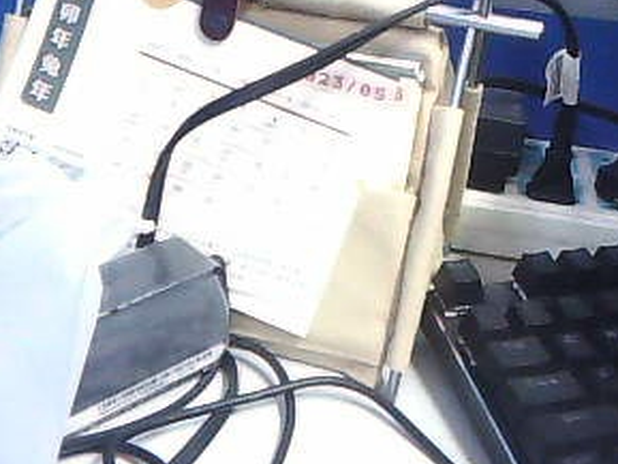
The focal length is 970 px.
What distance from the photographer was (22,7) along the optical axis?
1.458 ft

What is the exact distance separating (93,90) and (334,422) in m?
0.17

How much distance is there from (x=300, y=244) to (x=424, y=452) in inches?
3.68

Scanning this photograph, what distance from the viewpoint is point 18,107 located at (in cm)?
41.1

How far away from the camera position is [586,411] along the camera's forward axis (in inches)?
13.91

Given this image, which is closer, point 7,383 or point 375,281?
point 7,383

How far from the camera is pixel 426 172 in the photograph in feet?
1.28

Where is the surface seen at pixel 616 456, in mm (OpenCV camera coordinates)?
(107, 78, 339)

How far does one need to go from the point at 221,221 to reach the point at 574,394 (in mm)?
153

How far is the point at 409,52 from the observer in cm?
39.1

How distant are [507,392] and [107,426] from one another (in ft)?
0.48

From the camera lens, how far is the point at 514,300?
1.341 feet

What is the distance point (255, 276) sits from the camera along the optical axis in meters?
0.40

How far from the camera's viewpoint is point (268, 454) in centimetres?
35.9

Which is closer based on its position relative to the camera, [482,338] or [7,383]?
[7,383]

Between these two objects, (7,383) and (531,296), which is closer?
(7,383)

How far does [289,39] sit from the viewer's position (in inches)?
15.65

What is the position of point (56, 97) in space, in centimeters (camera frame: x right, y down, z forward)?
(-10.4, -5.6, 41.0)

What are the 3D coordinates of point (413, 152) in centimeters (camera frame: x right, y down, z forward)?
(4.2, -3.2, 38.9)

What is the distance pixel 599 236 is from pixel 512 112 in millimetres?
78

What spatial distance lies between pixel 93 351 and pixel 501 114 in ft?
0.81
